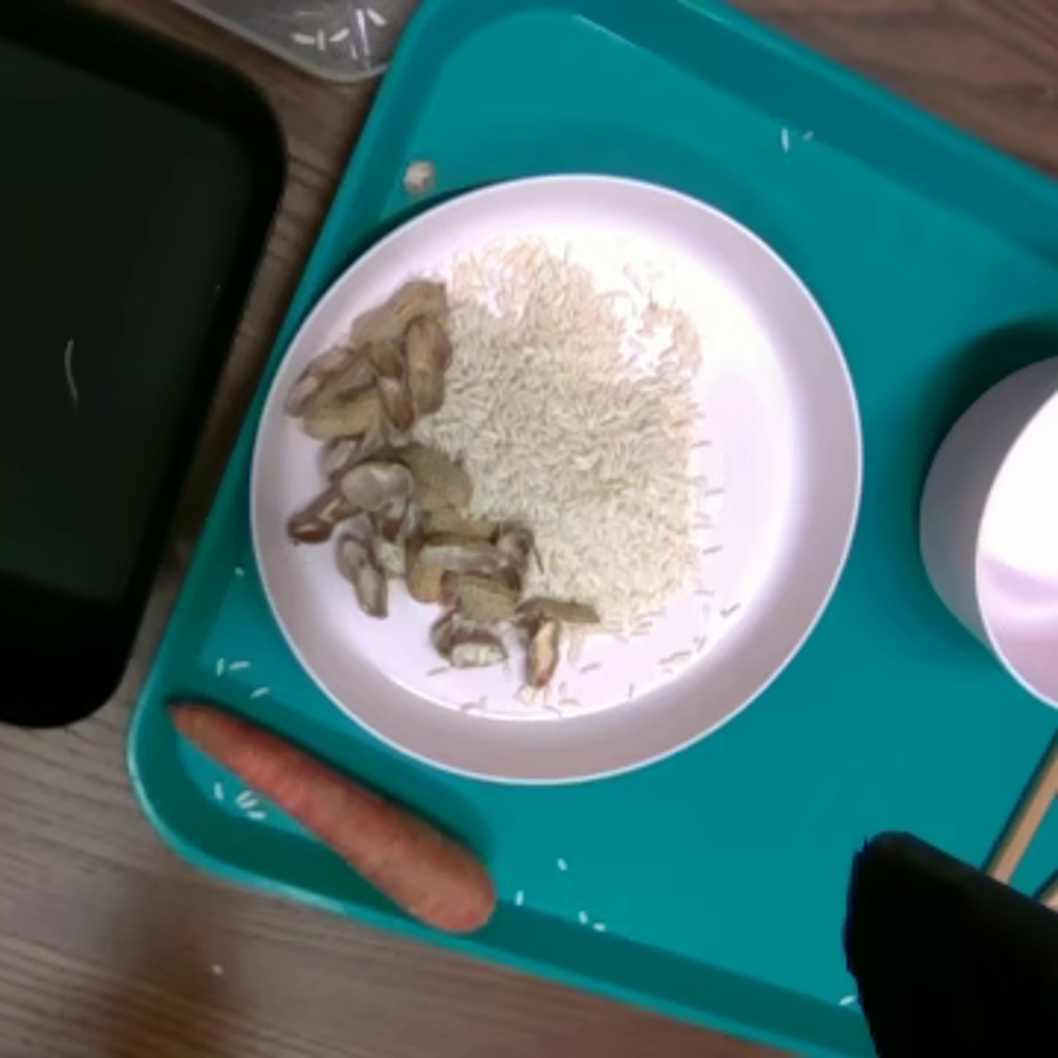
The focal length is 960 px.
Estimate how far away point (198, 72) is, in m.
0.262
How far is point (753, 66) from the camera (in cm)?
27.2
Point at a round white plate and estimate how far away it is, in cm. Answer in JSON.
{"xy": [650, 689], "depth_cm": 32.3}
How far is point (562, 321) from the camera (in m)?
0.287
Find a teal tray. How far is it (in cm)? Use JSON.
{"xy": [971, 268], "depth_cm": 30.2}
